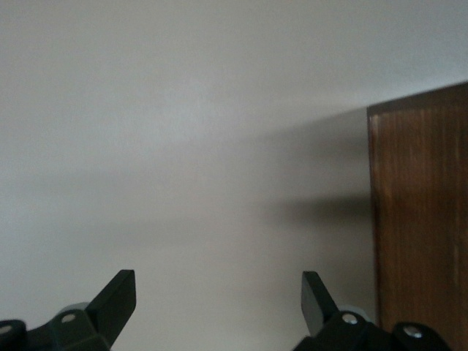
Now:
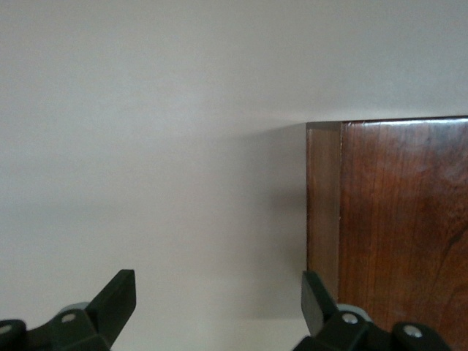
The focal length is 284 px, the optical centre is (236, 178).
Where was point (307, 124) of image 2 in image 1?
[369, 109]
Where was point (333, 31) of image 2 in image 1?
out of view
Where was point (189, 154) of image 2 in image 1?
[198, 164]
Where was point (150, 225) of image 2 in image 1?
[153, 262]
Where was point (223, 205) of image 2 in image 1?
[249, 233]
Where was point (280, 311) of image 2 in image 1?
out of view
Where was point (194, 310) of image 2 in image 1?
out of view
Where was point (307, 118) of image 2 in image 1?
[369, 99]
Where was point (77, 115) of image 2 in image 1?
[53, 122]
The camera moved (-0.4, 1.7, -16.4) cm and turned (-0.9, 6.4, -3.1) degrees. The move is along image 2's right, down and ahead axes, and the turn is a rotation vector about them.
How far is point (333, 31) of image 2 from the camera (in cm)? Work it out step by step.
In image 1: out of view, so can't triangulate
Depth ≈ 49.4 cm
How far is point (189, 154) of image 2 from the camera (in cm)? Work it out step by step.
In image 1: (198, 164)
Lens distortion: small
Without the rotation = (198, 164) rotated by (0.9, -6.4, 3.1) degrees = (166, 156)
Disparity in x = 166 − 189 = -23 px
Pixels from centre = 166 − 236 = -70 px
Depth = (focal length × move right − pixels from centre × move ahead) / disparity = (284 × (-0.4) − (-70) × (-16.4)) / (-23) = (-113.6 − 1148) / (-23) = -1261.6 / (-23) = 54.9 cm
